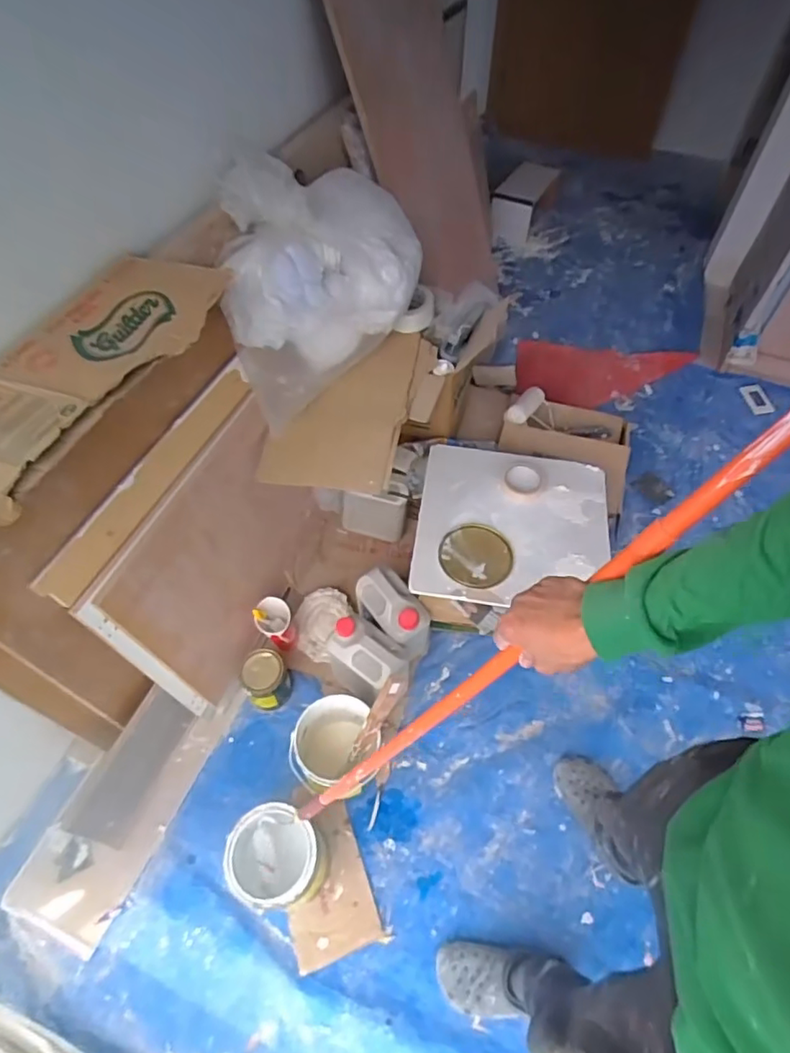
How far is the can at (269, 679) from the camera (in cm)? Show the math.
Edge pixels: (265, 647), (265, 711)
Physical span ≈ 15.0 cm
Apparent span = 711 - 647 = 64 px
Focal length ≈ 570 px
Depth = focal length × physical span / apparent span = 570 × 15.0 / 64 = 133.6 cm
